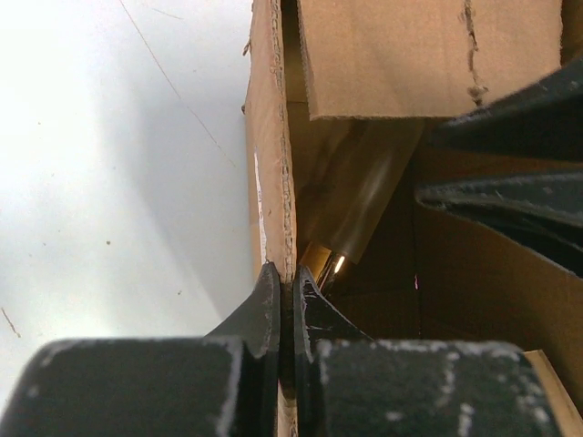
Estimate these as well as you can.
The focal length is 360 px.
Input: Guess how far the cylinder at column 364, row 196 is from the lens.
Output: Roughly 26 centimeters.
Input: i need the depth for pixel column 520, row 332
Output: Roughly 22 centimeters.
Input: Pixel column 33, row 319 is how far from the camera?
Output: Roughly 26 centimeters.
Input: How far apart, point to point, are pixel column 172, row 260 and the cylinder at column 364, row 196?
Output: Roughly 16 centimeters.
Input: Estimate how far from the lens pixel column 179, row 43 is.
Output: Roughly 28 centimeters.
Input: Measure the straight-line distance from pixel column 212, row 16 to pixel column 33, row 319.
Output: Roughly 27 centimeters.
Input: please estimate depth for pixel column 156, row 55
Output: Roughly 28 centimeters.
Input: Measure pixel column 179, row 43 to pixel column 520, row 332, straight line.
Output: Roughly 32 centimeters.
